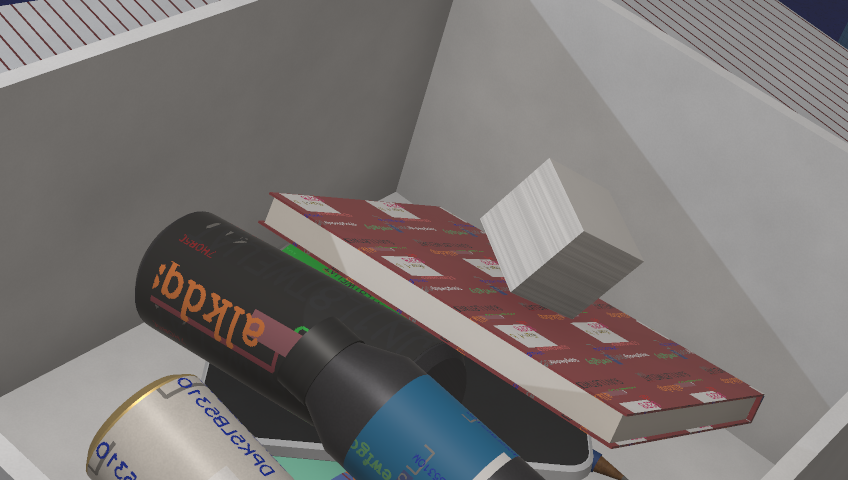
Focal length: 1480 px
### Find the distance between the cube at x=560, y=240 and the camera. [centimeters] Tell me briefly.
55.6 centimetres from the camera.

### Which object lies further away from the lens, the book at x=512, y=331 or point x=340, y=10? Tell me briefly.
My answer is point x=340, y=10.

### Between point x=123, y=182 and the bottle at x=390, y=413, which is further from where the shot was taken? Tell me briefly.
The more distant is point x=123, y=182.

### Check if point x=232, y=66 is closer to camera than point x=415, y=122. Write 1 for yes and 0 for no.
1

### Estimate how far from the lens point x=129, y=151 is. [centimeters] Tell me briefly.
The camera is 60.8 centimetres from point x=129, y=151.

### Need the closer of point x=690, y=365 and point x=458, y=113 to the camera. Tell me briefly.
Point x=690, y=365 is closest.

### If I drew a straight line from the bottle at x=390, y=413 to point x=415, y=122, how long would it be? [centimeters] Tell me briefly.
Estimated: 33.6 centimetres.

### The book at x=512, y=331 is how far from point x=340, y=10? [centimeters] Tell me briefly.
About 20.3 centimetres.

